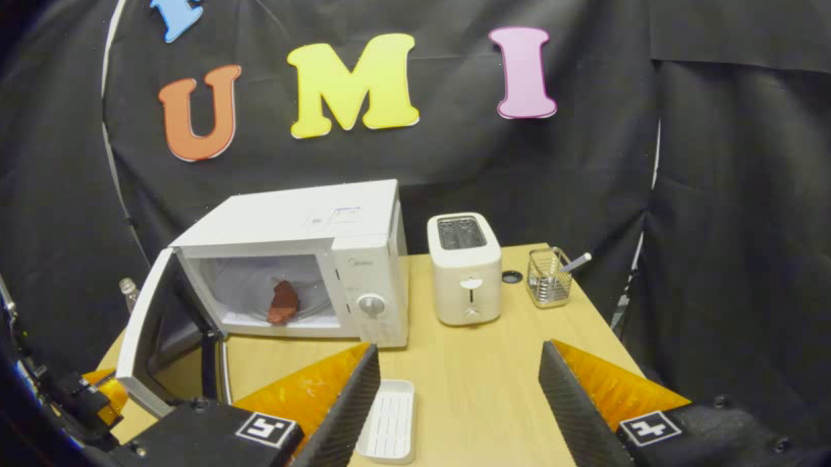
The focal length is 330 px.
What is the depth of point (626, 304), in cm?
122.5
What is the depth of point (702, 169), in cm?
72.0
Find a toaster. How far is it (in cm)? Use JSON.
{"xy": [462, 269], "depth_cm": 56.2}
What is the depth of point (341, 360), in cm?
12.2
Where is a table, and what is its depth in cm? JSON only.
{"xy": [485, 377], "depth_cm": 48.3}
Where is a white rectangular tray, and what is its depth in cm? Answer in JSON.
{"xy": [389, 421], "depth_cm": 38.4}
